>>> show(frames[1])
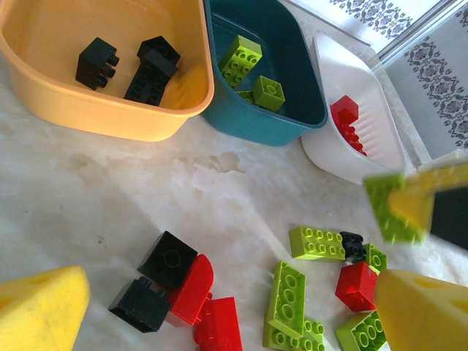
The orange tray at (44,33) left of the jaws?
yep

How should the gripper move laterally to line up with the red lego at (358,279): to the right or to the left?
right

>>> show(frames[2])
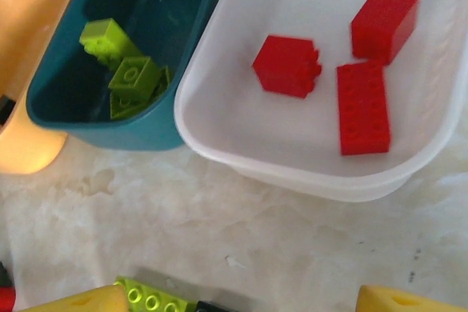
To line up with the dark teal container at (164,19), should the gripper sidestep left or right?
left

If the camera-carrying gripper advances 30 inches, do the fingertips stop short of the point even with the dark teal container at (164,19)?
nope

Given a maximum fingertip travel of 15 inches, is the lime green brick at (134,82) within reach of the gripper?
yep

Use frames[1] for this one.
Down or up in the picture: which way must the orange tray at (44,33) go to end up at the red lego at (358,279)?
down

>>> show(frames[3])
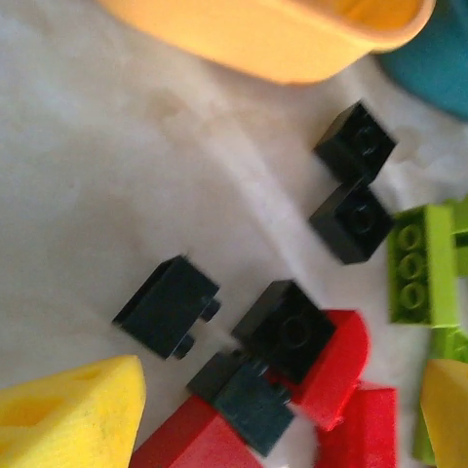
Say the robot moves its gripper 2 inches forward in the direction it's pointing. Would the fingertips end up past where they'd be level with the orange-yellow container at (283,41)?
nope

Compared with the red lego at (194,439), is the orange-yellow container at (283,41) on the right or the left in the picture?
right

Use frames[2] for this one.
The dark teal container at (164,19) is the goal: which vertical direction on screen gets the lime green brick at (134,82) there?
up

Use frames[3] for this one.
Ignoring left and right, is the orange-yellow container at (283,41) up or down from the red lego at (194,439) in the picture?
up

